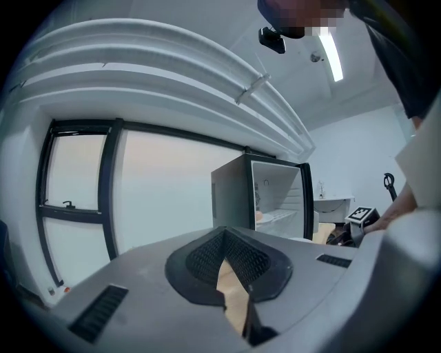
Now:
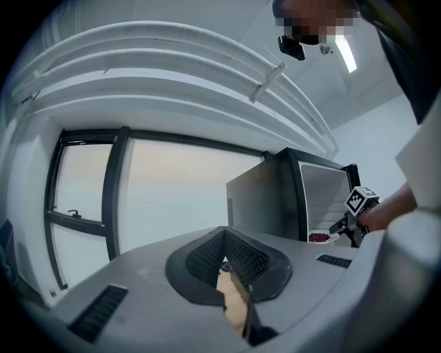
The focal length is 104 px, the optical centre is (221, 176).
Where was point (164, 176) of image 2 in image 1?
[156, 166]
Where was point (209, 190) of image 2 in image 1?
[196, 179]
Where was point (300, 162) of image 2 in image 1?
[252, 161]
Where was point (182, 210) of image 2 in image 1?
[173, 196]
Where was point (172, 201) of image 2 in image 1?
[164, 188]
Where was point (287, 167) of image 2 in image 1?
[246, 164]
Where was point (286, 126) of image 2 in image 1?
[267, 125]
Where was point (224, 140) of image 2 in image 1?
[210, 135]
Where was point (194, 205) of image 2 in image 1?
[183, 191]
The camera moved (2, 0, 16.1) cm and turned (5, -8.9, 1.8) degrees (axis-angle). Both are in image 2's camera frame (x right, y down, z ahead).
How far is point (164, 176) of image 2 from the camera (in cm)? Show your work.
In image 1: (156, 166)
Lens distortion: too large to triangulate
Depth ≈ 83.1 cm
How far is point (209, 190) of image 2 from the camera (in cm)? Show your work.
In image 1: (196, 179)
Lens distortion: small
With the camera's turn undone = (196, 179) rotated by (-5, 8.9, -1.8) degrees = (213, 188)
Disparity in x = 213 − 209 = 4 px, too small to triangulate
Depth ≈ 95.4 cm
